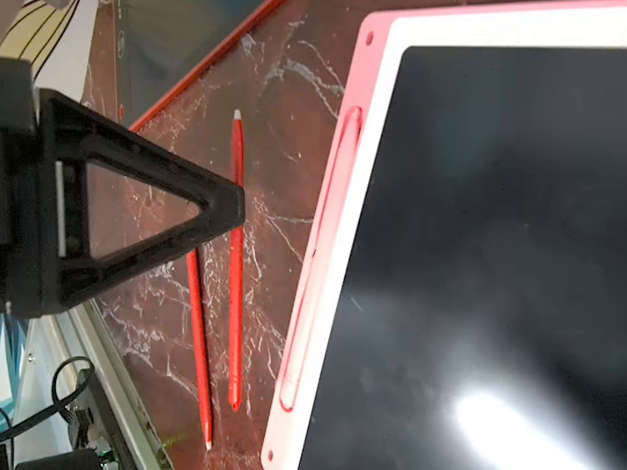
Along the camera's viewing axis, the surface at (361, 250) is 18 centimetres out.
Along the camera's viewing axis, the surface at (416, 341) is 16 centimetres out.
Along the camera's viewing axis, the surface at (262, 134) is 23 centimetres out.
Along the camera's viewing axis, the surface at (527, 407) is 13 centimetres out.
